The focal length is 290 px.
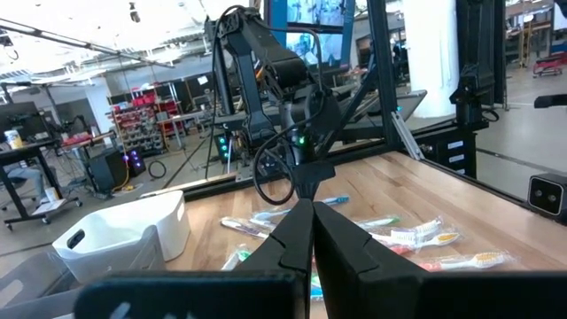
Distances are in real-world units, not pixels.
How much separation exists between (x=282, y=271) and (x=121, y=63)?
16.295ft

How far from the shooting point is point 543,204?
14.80 inches

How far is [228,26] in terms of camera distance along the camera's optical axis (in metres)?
0.610

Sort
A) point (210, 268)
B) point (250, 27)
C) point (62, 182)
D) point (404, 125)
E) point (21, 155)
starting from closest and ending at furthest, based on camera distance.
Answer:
point (210, 268)
point (250, 27)
point (404, 125)
point (21, 155)
point (62, 182)

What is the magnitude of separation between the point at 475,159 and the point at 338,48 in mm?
717

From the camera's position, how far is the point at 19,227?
9.935 ft

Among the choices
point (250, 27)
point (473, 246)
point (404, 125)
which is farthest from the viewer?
point (404, 125)

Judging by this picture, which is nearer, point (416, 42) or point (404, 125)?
point (404, 125)

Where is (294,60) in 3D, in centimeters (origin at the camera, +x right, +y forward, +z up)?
(1.4, 46.8, 16.6)

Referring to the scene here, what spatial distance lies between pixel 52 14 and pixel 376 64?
458.8 cm

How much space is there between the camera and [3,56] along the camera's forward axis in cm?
357.8

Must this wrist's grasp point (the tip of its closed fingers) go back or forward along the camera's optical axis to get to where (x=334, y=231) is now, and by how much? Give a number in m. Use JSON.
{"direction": "back", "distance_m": 0.030}

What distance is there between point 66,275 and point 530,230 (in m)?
0.666

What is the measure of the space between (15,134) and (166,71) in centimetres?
206.9

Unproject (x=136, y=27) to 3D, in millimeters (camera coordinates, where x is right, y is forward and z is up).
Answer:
(-2113, 4015, 1913)

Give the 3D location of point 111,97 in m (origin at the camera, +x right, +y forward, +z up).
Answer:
(-2.513, 4.079, 0.935)

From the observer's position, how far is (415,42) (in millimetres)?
3573

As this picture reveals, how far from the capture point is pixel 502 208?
411 millimetres

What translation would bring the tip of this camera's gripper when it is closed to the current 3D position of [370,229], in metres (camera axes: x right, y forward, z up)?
(0.118, 0.321, -0.083)

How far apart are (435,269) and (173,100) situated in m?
4.459

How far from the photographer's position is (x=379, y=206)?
49.7 centimetres

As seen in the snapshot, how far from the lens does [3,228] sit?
3.121 meters

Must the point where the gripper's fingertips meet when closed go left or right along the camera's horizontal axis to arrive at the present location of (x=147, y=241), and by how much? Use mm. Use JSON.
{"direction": "left", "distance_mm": 207}

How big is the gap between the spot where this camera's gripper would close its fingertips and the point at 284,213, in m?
0.462

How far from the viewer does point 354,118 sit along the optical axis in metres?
0.869

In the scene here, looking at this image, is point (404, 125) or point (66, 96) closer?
point (404, 125)

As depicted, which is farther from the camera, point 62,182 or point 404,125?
point 62,182
